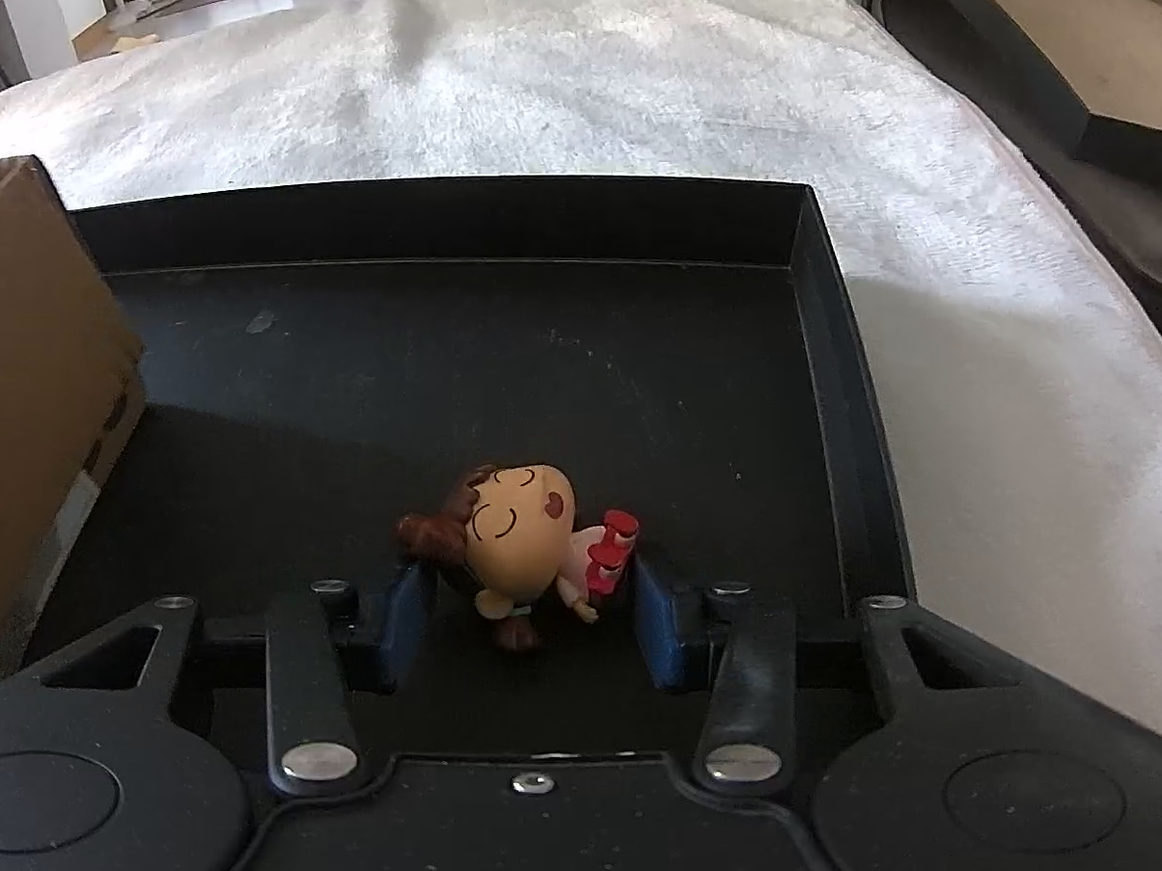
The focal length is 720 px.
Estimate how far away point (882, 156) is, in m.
0.29
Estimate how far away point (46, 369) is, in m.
0.16
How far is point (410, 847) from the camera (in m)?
0.05
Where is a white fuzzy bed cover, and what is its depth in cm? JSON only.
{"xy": [1079, 523], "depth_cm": 15.4}
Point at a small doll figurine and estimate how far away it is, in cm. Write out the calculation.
Location: (505, 523)
Opposite edges: (463, 477), (599, 614)
Size in the image = √((599 - 463)² + (614 - 477)²) = 193 px
Real size ≈ 3.6 cm
Depth = focal length · real size / size in the image = 720 · 3.6 / 193 = 13.4 cm
